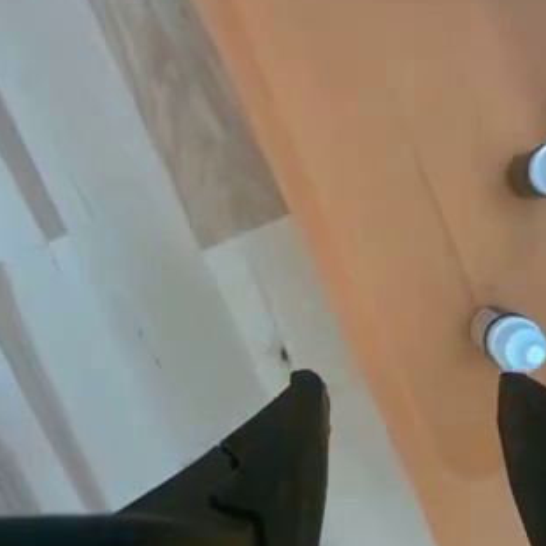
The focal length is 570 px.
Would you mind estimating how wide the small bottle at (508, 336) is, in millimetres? 17 millimetres wide.
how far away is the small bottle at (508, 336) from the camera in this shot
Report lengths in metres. Around 0.186 metres.
